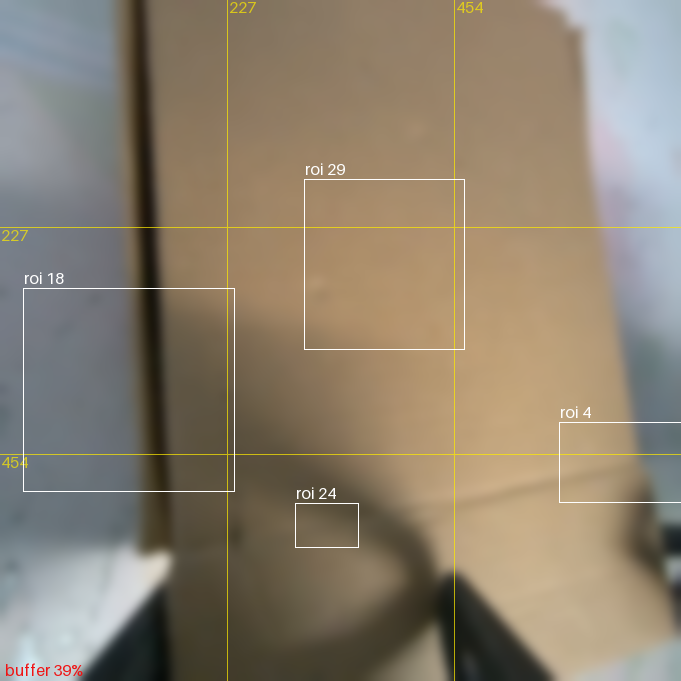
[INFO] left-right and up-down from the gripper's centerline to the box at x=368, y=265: 16 mm right, 67 mm up
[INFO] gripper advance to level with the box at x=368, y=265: 35 mm
